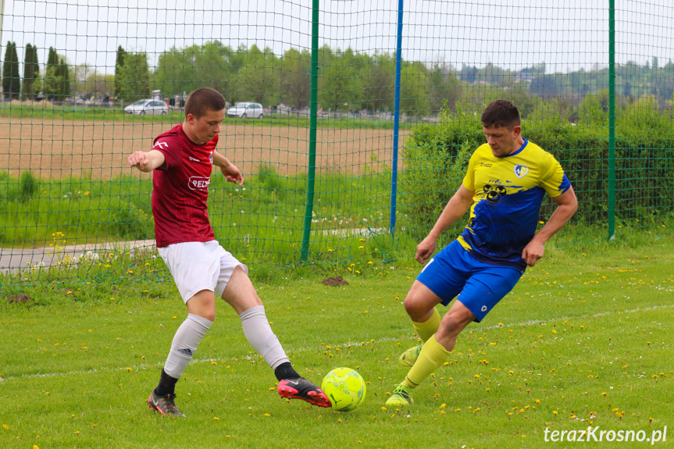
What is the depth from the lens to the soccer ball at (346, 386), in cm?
829.7
